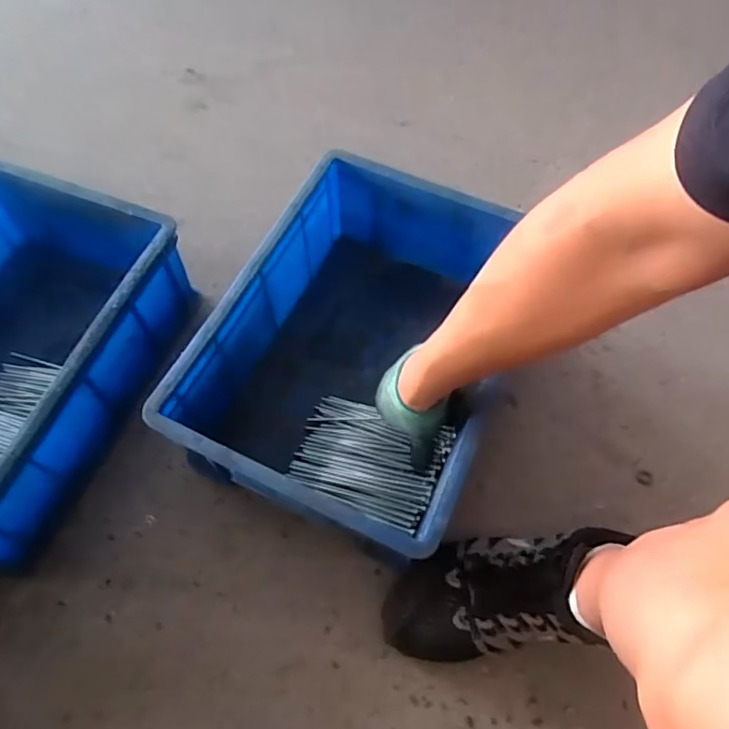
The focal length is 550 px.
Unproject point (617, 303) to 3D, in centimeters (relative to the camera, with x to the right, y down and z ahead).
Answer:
(15.8, -3.8, 34.4)

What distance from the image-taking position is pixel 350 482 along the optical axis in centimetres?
62.8

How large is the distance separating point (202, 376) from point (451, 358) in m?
0.265

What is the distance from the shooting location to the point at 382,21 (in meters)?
1.142

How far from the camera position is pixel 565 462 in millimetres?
672

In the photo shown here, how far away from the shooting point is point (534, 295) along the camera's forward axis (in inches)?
14.06

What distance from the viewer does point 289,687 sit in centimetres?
55.0

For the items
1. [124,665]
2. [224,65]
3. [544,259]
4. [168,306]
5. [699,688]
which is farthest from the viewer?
[224,65]

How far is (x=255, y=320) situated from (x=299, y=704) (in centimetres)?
39.7

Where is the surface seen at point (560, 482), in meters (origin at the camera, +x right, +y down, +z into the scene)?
(0.232, 0.139, 0.654)

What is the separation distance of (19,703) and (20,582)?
0.373ft

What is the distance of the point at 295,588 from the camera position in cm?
58.5

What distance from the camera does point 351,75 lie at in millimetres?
1084

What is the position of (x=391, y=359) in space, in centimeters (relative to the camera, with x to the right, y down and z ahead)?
(3.4, -0.7, 71.4)

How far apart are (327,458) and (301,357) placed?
0.127 m

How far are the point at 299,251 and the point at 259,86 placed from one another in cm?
47.6

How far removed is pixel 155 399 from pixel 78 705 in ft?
1.029

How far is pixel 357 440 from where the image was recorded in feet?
2.156

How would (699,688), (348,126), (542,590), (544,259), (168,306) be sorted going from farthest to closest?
(348,126) > (168,306) > (542,590) > (544,259) > (699,688)

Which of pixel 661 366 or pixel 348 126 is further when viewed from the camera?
pixel 348 126

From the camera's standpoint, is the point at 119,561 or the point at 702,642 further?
the point at 119,561

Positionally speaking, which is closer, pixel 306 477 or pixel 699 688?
pixel 699 688

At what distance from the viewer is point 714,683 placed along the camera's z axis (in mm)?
167
